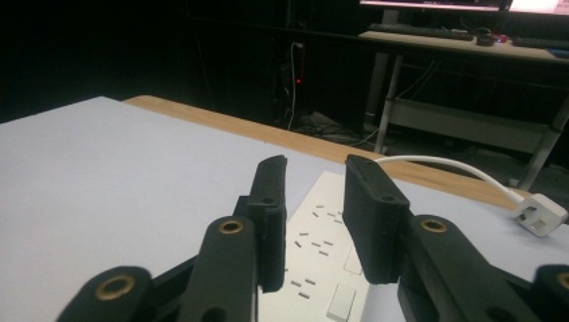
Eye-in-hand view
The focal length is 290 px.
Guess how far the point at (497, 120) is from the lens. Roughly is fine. 1.5 meters
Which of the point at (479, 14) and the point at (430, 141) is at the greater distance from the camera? the point at (430, 141)
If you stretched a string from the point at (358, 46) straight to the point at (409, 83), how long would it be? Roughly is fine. 1.0 meters
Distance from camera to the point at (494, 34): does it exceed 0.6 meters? yes
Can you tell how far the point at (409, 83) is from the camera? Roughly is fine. 1.9 meters
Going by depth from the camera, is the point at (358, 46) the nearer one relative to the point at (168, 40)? yes
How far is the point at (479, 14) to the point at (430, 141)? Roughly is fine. 1.0 meters
